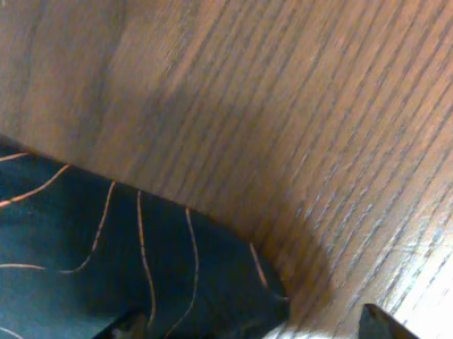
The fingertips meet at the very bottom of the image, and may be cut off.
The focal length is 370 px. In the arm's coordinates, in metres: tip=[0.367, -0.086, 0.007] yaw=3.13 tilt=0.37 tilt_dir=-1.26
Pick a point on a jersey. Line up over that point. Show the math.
Jersey: at (26, 282)
Where the gripper would land: (256, 316)
Gap right in the image ≈ -0.074 m
Gap up in the image ≈ 0.007 m
Image right, in the arm's axes = (cos(yaw), sin(yaw)) = (cos(3.13), sin(3.13)) = (-1.000, 0.012)
Image up, in the arm's axes = (-sin(yaw), cos(yaw)) = (-0.012, -1.000)
Move = gap right * image right + gap up * image up = -0.074 * (-1.000, 0.012) + 0.007 * (-0.012, -1.000) = (0.074, -0.008) m
Goal = tip + move = (0.367, -0.086) + (0.074, -0.008) = (0.441, -0.094) m
Length of the move = sqrt(0.074^2 + (-0.008)^2) = 0.074 m
Lined up before moving (within 0.02 m)? 0.074 >= 0.02, so no
